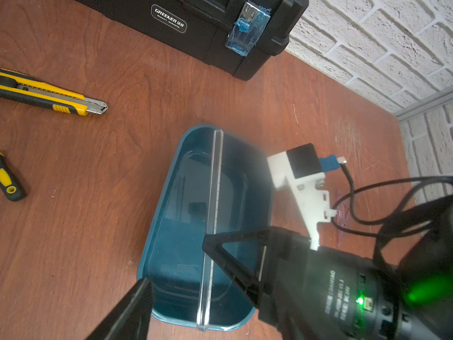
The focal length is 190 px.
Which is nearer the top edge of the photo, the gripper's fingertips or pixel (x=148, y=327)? the gripper's fingertips
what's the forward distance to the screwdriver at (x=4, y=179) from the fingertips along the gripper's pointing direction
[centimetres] 13.3
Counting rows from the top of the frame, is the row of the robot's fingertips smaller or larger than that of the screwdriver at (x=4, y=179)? larger
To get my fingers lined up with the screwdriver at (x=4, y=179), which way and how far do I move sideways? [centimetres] left: 24.9
